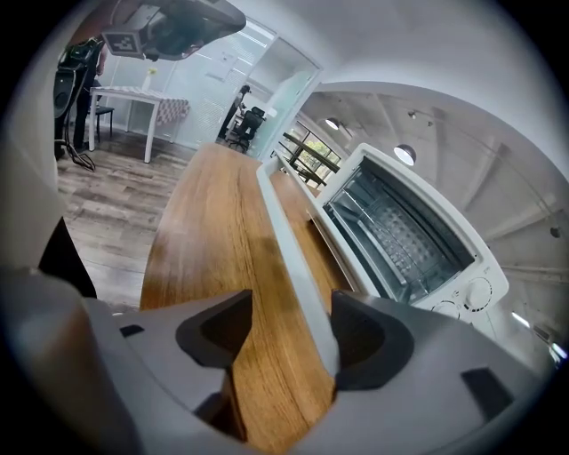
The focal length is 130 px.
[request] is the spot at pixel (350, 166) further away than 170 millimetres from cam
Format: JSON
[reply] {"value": true}
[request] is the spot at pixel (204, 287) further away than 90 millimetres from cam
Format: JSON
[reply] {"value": true}
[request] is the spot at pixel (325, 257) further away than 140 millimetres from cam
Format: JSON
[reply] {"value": true}
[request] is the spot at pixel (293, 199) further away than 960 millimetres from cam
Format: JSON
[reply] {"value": false}
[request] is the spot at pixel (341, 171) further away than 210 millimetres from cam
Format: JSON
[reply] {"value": true}
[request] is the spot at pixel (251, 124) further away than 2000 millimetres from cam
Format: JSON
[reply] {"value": true}
